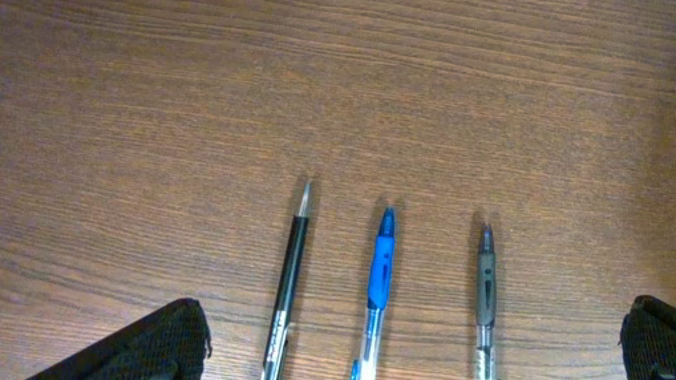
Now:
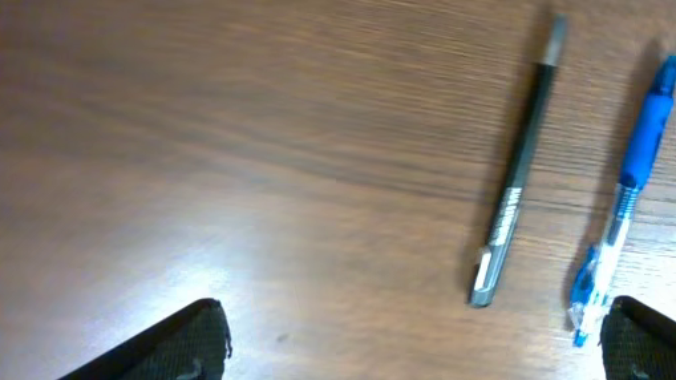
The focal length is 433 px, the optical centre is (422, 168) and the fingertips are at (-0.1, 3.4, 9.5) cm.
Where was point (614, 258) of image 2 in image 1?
[371, 373]
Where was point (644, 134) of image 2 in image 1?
[376, 266]
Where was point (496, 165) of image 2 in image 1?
[272, 294]
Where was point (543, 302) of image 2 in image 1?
out of view
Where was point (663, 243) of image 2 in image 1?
[416, 359]
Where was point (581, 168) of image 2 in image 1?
[340, 294]
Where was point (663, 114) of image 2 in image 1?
[386, 250]
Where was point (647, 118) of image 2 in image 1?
[377, 254]
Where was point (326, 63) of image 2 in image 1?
[149, 217]
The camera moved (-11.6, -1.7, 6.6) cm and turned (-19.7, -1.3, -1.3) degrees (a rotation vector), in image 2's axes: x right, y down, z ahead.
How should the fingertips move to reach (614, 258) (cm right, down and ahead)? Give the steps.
Same point in image 1: (371, 373)
Lens distortion: small
Corrected for the turn = (371, 373) rotated by (19.7, 1.3, 1.3) degrees = (383, 210)
Parallax in x = 383 - 614 = -231 px
Pixels from centre = 383 - 422 = -39 px
Depth = (focal length * move right - pixels from centre * move ahead) / parallax = (433 * (-11.6) - (-39) * 6.6) / (-231) = (-5022.8 - (-257.4)) / (-231) = -4765.4 / (-231) = 20.6 cm
Right of the camera = (x - centre x) * depth / focal length = (614 - 422) * 20.6 / 433 = 9.1 cm
Down from the camera = (y - centre y) * depth / focal length = (258 - 168) * 20.6 / 433 = 4.3 cm
From the fingertips = (right, down, depth) - fingertips = (9.1, 4.3, 20.6) - (-0.1, 3.4, 9.5) = (9.2, 0.9, 11.1) cm
If I closed now, would that point be between the fingertips? no
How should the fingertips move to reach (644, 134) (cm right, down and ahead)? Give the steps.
Same point in image 1: (376, 266)
Lens distortion: small
Corrected for the turn = (376, 266) rotated by (19.7, 1.3, 1.3) degrees = (386, 114)
Parallax in x = 386 - 644 = -258 px
Pixels from centre = 386 - 422 = -36 px
Depth = (focal length * move right - pixels from centre * move ahead) / parallax = (433 * (-11.6) - (-36) * 6.6) / (-258) = (-5022.8 - (-237.6)) / (-258) = -4785.2 / (-258) = 18.5 cm
Right of the camera = (x - centre x) * depth / focal length = (644 - 422) * 18.5 / 433 = 9.5 cm
Down from the camera = (y - centre y) * depth / focal length = (134 - 168) * 18.5 / 433 = -1.5 cm
From the fingertips = (right, down, depth) - fingertips = (9.5, -1.5, 18.5) - (-0.1, 3.4, 9.5) = (9.6, -4.9, 9.0) cm
If I closed now, would that point be between the fingertips? no
